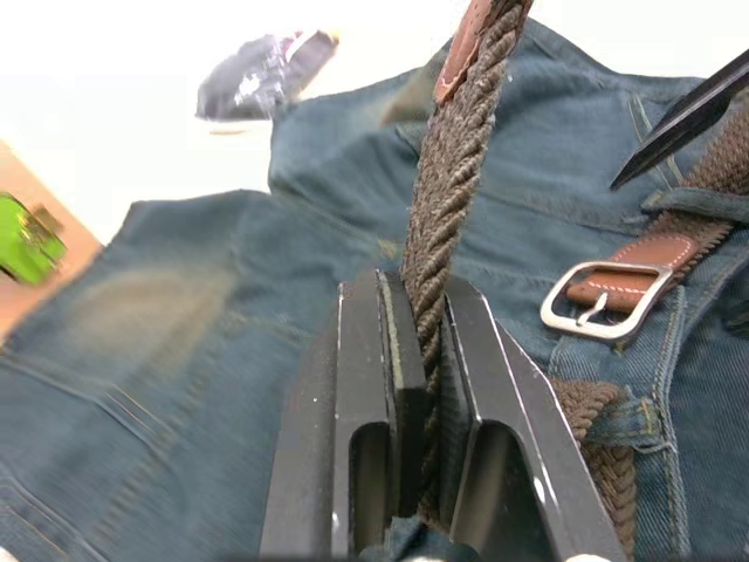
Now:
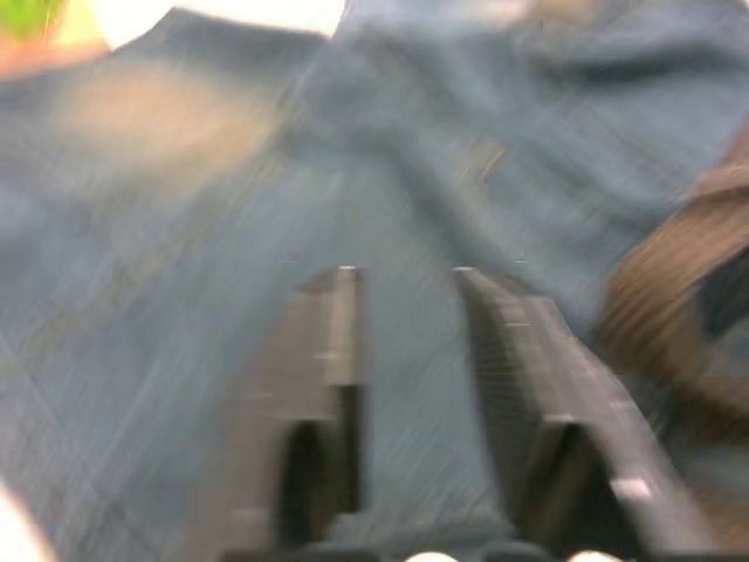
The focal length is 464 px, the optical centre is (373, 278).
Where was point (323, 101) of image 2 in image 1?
[260, 246]
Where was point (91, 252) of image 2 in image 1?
[123, 445]
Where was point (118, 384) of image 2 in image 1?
[166, 546]
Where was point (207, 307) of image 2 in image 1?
[214, 459]
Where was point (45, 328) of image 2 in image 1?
[105, 520]
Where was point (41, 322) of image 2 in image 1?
[101, 517]
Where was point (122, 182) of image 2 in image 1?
[131, 376]
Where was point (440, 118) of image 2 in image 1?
[352, 224]
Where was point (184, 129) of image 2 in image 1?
[166, 311]
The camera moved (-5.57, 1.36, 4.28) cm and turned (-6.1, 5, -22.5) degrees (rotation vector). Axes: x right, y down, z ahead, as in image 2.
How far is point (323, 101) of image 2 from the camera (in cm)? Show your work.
In image 1: (260, 246)
Lens distortion: small
Without the rotation = (260, 246) rotated by (6.1, -5, 22.5) degrees = (246, 145)
Disparity in x = 246 - 323 = -77 px
Pixels from centre = 246 - 373 = -127 px
Depth = (focal length × move right - pixels from centre × move ahead) / disparity = (464 × (-5.57) - (-127) × 4.28) / (-77) = (-2584.48 - (-543.56)) / (-77) = -2040.92 / (-77) = 26.5 cm
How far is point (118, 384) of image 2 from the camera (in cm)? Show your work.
In image 1: (166, 546)
Lens distortion: small
Without the rotation = (166, 546) rotated by (6.1, -5, 22.5) degrees = (47, 391)
Disparity in x = 47 - 118 = -71 px
Pixels from centre = 47 - 373 = -326 px
Depth = (focal length × move right - pixels from centre × move ahead) / disparity = (464 × (-5.57) - (-326) × 4.28) / (-71) = (-2584.48 - (-1395.28)) / (-71) = -1189.2 / (-71) = 16.7 cm
